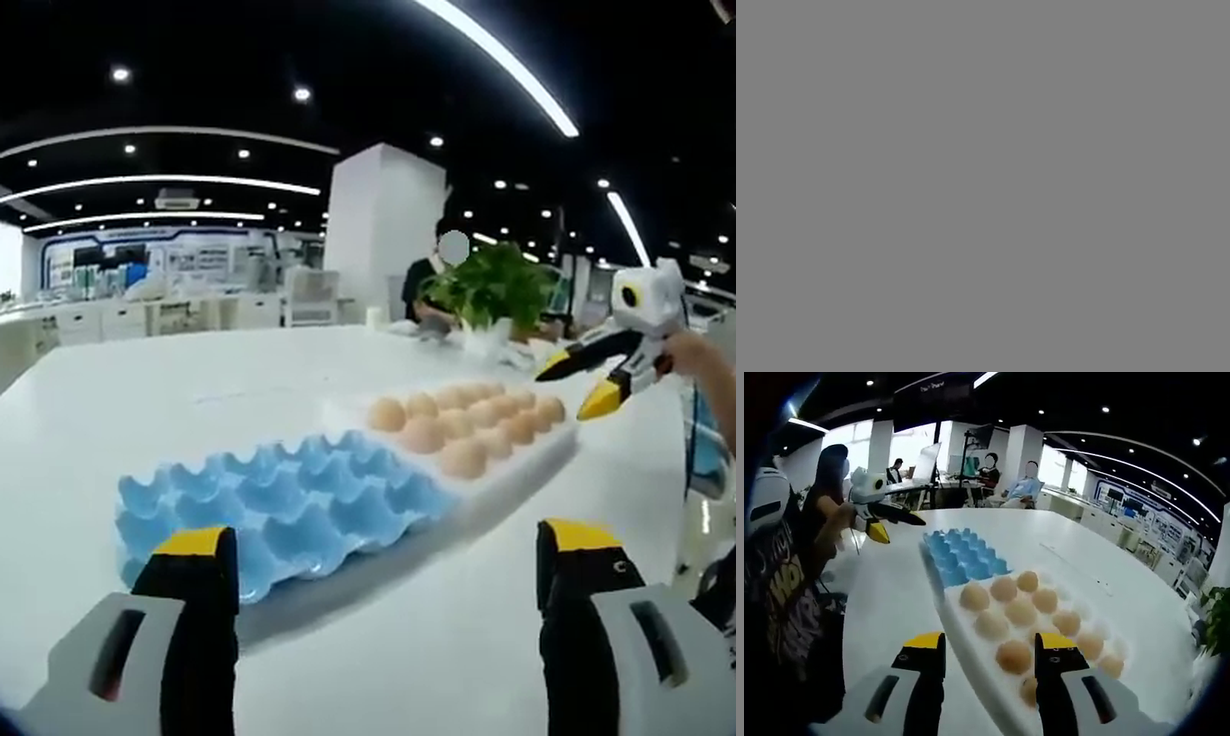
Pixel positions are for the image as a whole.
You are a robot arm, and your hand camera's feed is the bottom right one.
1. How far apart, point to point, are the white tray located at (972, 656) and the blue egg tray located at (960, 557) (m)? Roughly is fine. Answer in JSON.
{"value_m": 0.21}
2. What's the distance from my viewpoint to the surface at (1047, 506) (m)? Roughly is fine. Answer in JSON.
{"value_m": 3.05}
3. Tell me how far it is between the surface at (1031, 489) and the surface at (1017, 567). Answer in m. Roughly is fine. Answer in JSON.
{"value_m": 2.11}
